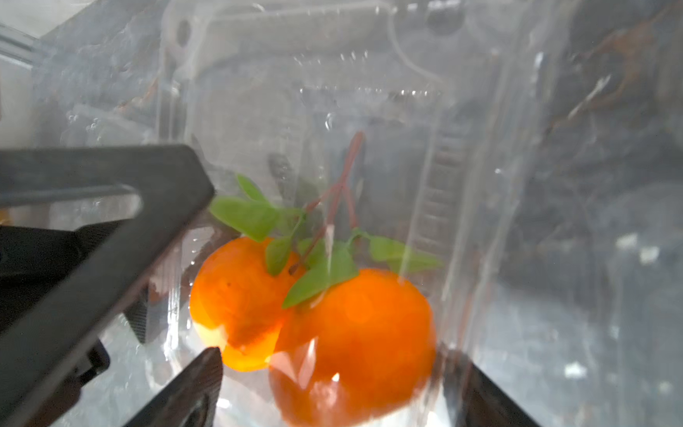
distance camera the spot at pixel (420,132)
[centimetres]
13
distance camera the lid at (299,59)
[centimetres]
16
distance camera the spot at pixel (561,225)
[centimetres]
11
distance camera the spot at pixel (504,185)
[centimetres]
12
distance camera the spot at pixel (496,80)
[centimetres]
12
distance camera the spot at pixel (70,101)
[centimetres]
30
